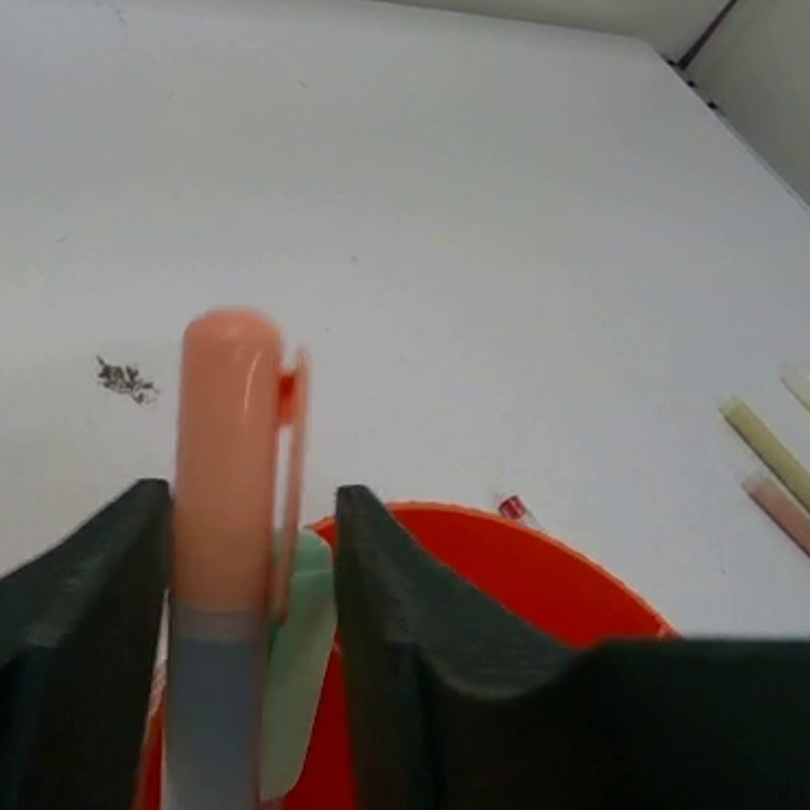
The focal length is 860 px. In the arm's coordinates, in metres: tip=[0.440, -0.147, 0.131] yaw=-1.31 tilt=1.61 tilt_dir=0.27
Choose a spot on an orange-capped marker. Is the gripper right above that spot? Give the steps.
Orange-capped marker: pixel (228, 457)
Going straight down, the gripper lands at: (93, 718)
Gap right in the picture ≈ -0.012 m (measured parallel to the ground, though from here the point appears right of the landing spot)
Gap up in the picture ≈ -0.011 m (measured parallel to the ground, though from here the point appears above the landing spot)
Picture right, in the arm's axes = (cos(yaw), sin(yaw)) = (cos(-1.31), sin(-1.31)) = (0.258, -0.966)
Picture up, in the arm's axes = (-sin(yaw), cos(yaw)) = (0.966, 0.258)
Move = gap right · picture right + gap up · picture up = -0.012 · (0.258, -0.966) + (-0.011) · (0.966, 0.258) = (-0.014, 0.009) m
New position = tip + move = (0.440, -0.147) + (-0.014, 0.009) = (0.426, -0.138) m
Distance to move = √((-0.014)² + 0.009²) = 0.017 m
Lined up (within 0.02 m)? 0.017 < 0.02, so yes
